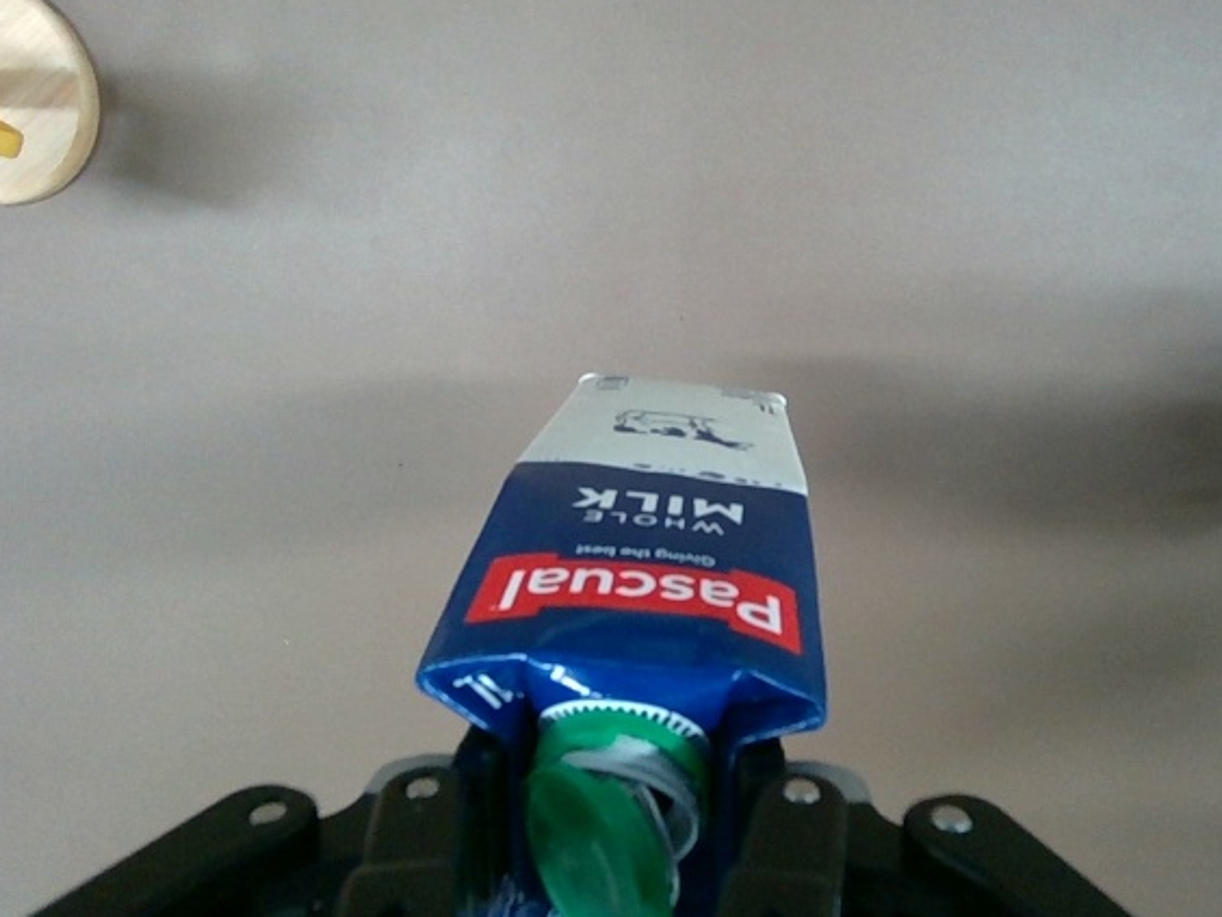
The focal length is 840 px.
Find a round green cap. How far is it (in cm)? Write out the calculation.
Position in the image: (601, 859)
Edge pixels: (533, 859), (663, 850)
Span in pixels = sqrt((663 - 533)^2 + (859 - 850)^2) = 130 px
True span: about 2.0 cm
Depth = focal length * true span / span in pixels = 840 * 2.0 / 130 = 12.9 cm
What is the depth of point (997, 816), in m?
0.11
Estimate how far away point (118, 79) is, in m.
0.50
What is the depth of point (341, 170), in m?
0.51
